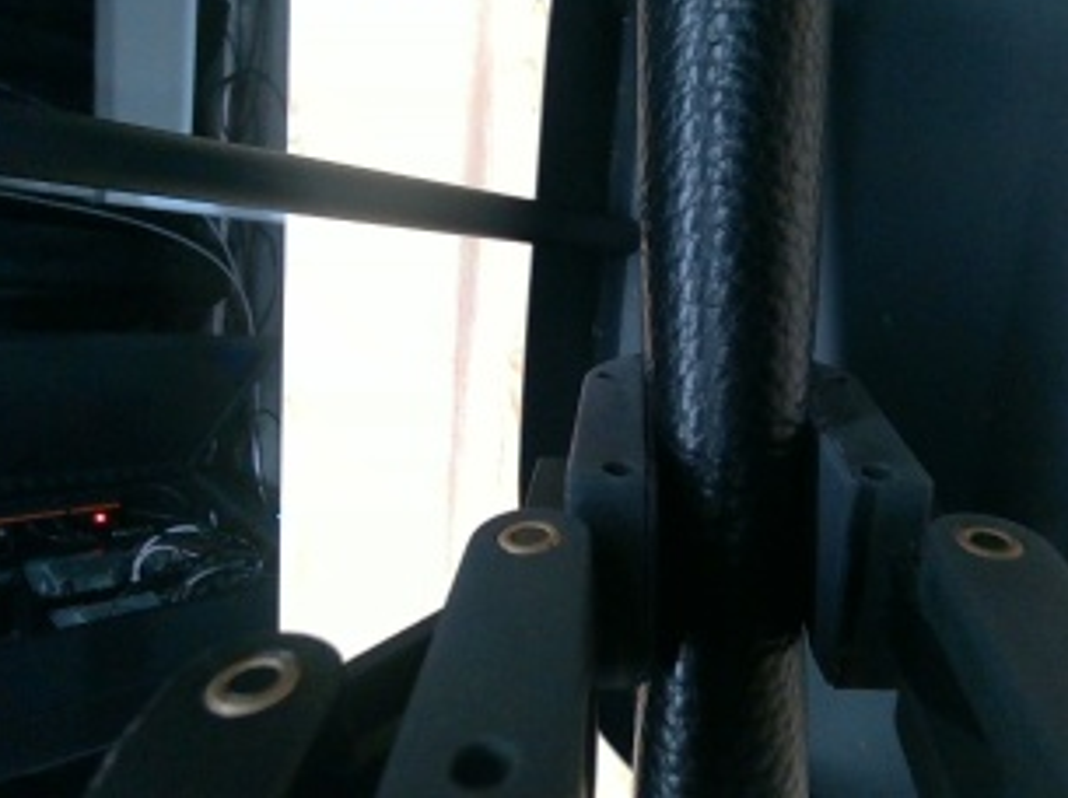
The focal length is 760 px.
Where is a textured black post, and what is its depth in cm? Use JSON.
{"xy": [730, 8], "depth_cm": 8.3}
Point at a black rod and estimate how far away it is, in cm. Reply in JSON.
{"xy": [61, 138], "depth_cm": 13.5}
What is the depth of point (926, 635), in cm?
7.0
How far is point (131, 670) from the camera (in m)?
1.358
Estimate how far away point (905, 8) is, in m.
0.182
